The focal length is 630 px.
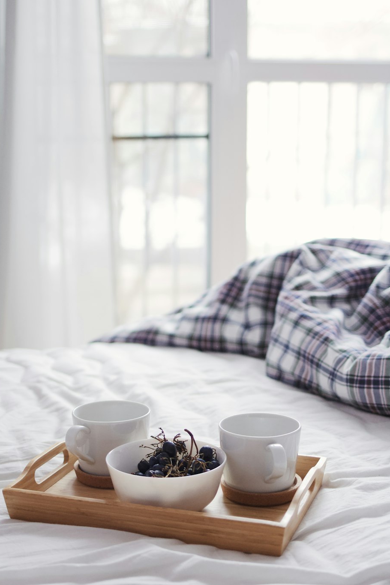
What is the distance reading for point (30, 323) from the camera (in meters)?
2.19

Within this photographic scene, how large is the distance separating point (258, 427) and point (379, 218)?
1.93 meters

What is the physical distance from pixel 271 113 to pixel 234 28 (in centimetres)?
33

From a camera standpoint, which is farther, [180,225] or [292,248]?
[180,225]

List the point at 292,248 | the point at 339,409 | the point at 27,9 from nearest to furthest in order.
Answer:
the point at 339,409
the point at 292,248
the point at 27,9

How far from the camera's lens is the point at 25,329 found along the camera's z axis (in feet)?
7.20

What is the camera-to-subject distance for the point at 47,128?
7.02 ft

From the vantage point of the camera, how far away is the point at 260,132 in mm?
2413

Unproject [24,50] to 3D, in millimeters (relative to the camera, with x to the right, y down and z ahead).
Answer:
(-564, -800, 2080)

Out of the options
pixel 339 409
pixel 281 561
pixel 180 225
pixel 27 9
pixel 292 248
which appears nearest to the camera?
pixel 281 561

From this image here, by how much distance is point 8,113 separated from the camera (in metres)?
2.10

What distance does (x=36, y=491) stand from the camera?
0.70 meters

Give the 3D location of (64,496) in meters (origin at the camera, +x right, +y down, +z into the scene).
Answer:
(-0.14, 0.23, 0.69)

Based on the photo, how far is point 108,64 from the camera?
2.26 meters

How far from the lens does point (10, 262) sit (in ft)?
7.09

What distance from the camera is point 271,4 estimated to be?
2.32 m

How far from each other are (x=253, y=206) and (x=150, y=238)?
1.37 feet

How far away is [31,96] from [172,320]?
100 cm

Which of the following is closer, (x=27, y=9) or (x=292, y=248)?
(x=292, y=248)

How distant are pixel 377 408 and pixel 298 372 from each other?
21 centimetres

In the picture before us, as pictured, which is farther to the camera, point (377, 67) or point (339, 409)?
point (377, 67)

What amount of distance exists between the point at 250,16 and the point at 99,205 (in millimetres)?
890

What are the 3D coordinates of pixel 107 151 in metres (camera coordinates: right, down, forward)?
(-0.31, -0.50, 2.24)
